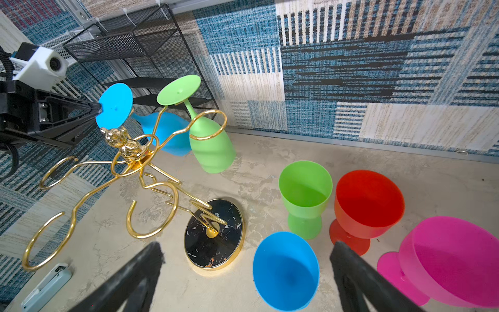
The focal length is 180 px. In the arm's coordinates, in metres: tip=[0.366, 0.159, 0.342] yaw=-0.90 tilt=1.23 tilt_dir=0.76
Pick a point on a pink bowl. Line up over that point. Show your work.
Pink bowl: pixel (449, 251)
Where the gripper would land: (282, 298)
Gap right in the image ≈ 0.224 m
Gap up in the image ≈ 0.039 m
Image right, in the arm's axes = (cos(yaw), sin(yaw)) = (cos(-0.90), sin(-0.90)) = (0.622, -0.783)
Image up, in the arm's axes = (-sin(yaw), cos(yaw)) = (0.783, 0.622)
Move = gap right × image right + gap up × image up = 0.224 × (0.622, -0.783) + 0.039 × (0.783, 0.622) = (0.170, -0.151) m
Goal = tip + move = (0.366, 0.159) + (0.170, -0.151) = (0.536, 0.008) m
Length of the move = √(0.170² + (-0.151)²) = 0.227 m
Already lined up (within 0.02 m)? 0.227 ≥ 0.02, so no
